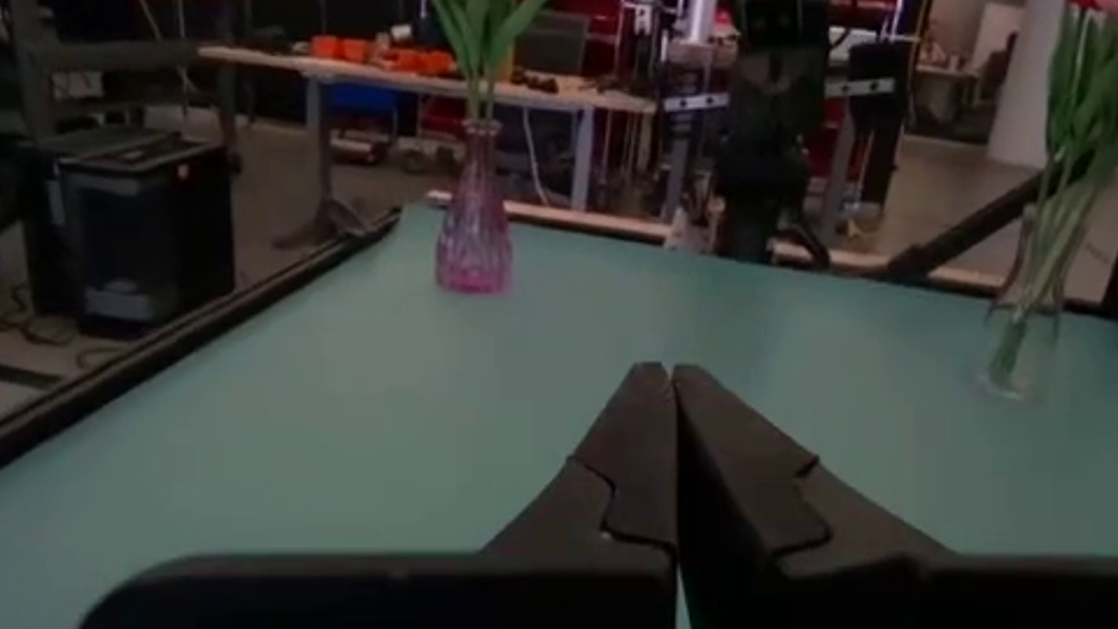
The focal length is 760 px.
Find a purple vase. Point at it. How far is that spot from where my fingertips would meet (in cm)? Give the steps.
Where the fingertips would meet: pixel (680, 406), depth: about 11.0 cm
Purple vase: pixel (473, 248), depth: about 65.7 cm
Ahead = object depth - fingertip depth = 65.7 - 11.0 = 54.7 cm
Right of the fingertips: about -12.9 cm
Down from the fingertips: about -4.2 cm
Total distance = sqrt(ahead^2 + right^2 + down^2) = sqrt(54.7^2 + (-12.9)^2 + (-4.2)^2) = 56.4 cm
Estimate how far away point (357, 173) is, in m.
4.455
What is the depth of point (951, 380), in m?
0.588
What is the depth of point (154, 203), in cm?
223.1
